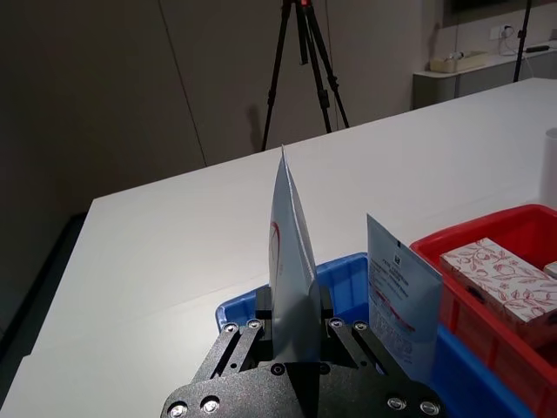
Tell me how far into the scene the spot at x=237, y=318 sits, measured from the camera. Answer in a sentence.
From where the picture was taken, the spot at x=237, y=318 is about 14.5 in away.
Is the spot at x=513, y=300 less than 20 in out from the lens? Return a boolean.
true
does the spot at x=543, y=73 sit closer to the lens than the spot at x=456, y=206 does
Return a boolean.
false
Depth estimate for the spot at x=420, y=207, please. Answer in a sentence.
The spot at x=420, y=207 is at a depth of 23.2 in.
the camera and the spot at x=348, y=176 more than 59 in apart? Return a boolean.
false
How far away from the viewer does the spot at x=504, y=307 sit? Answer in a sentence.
From the lens, the spot at x=504, y=307 is about 11.7 in away.
